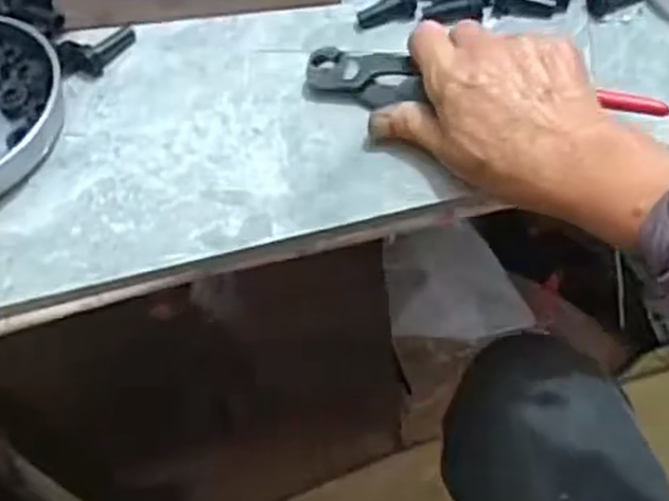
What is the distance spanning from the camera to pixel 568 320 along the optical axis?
3.919 feet

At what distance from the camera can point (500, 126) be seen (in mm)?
393

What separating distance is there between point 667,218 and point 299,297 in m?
0.849

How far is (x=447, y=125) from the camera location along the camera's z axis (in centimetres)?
41.1

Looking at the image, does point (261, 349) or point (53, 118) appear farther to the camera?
point (261, 349)

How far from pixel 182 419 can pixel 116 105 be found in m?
0.728

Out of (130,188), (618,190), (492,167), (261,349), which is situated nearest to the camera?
(618,190)

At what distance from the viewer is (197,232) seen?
443 mm

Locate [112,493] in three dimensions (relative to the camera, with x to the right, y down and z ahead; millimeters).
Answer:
(-282, 306, 1124)

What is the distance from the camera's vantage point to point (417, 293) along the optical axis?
47.77 inches

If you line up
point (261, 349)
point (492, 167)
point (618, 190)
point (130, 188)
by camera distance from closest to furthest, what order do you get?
point (618, 190), point (492, 167), point (130, 188), point (261, 349)

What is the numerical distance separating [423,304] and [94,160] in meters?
0.791

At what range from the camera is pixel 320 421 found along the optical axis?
46.82 inches

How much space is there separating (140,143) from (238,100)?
6.1 centimetres

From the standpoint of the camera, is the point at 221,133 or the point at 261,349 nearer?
the point at 221,133

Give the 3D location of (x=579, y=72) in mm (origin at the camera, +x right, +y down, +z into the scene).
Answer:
(123, -90, 400)

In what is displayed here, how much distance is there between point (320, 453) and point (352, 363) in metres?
0.131

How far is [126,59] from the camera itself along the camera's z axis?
50.9 centimetres

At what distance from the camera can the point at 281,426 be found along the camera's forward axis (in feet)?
3.885

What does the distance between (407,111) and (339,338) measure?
76.6 cm

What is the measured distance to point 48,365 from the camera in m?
1.062

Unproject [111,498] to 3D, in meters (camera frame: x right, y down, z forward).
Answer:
(-0.283, 0.312, 1.122)

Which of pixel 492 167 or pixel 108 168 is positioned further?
pixel 108 168
